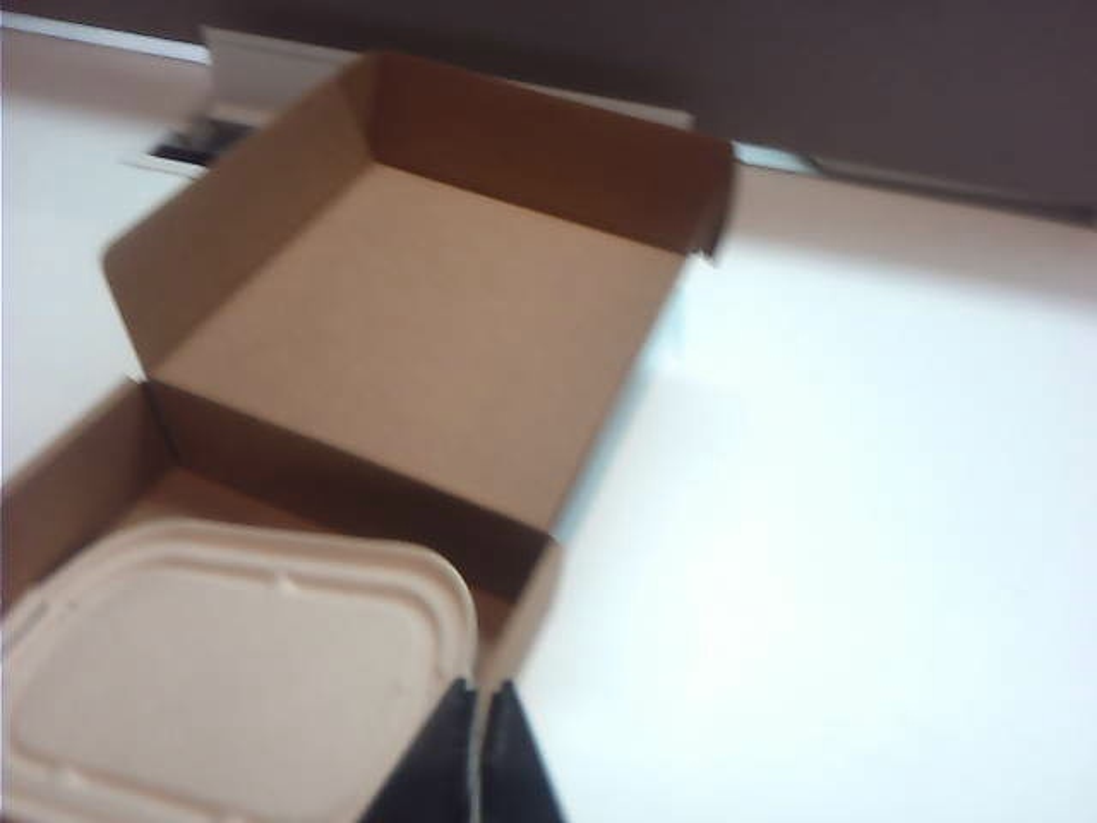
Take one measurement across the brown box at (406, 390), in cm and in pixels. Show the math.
Real size ~ 20.4 cm
Edge pixels: (105, 261), (582, 465)
Size in pixels = sqrt((582 - 105)**2 + (465 - 261)**2) = 519 px
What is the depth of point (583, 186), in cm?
40.5
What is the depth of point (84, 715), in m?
0.28
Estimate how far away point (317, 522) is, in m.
0.36
